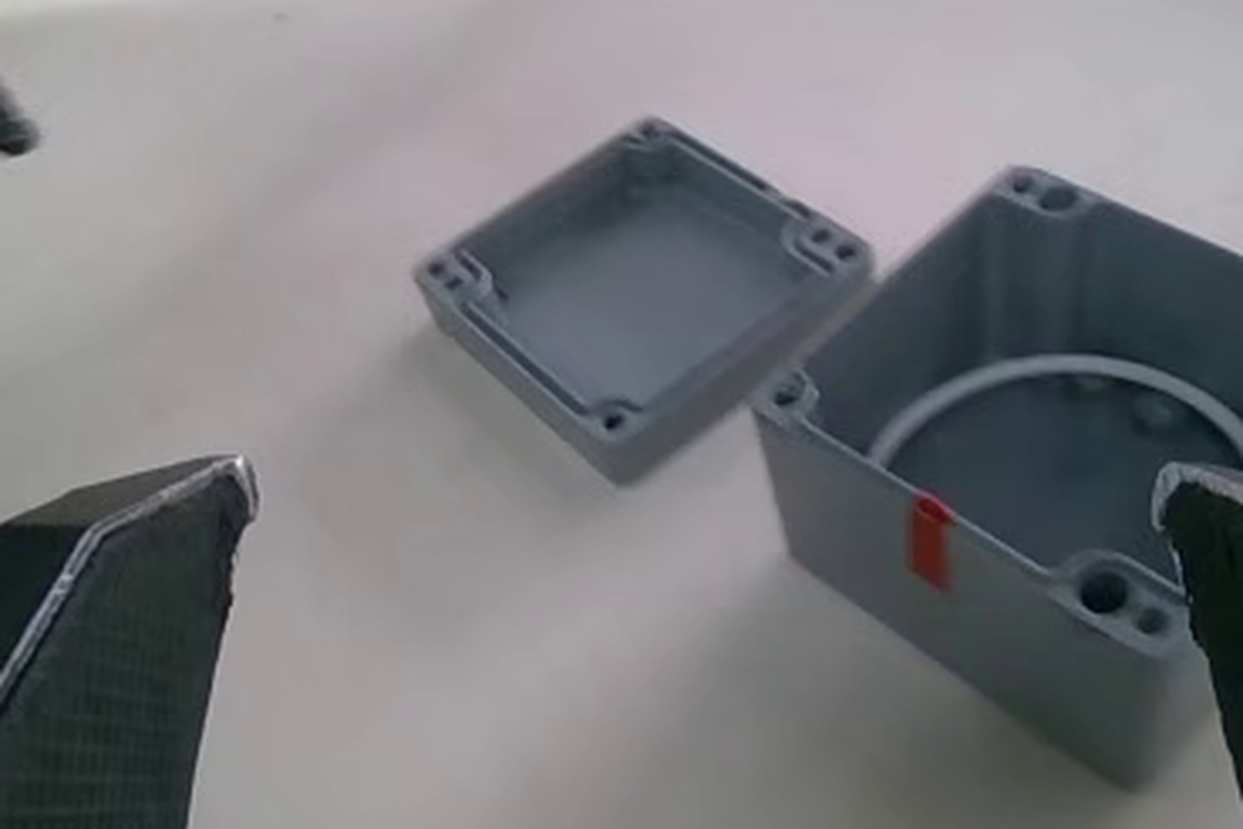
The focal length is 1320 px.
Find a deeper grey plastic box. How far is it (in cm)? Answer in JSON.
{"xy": [995, 571], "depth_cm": 18.0}
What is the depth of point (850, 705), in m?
0.22
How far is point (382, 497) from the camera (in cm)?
27.8
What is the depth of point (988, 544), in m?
0.18
